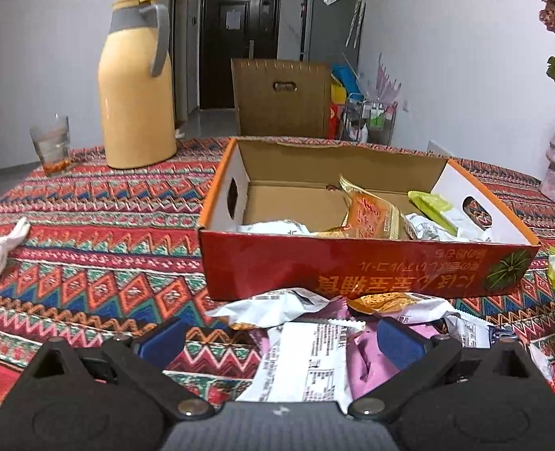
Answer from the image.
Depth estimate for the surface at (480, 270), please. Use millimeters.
Depth: 227 mm.
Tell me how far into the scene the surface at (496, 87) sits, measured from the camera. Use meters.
0.872 m from the camera.
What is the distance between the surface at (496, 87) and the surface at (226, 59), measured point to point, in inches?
Looks like 161.6 in.
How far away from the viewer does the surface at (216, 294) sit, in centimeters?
The surface at (216, 294) sits about 23.4 cm away.
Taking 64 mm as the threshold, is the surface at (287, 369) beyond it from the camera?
Yes
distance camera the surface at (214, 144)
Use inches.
Roughly 22.7 in.
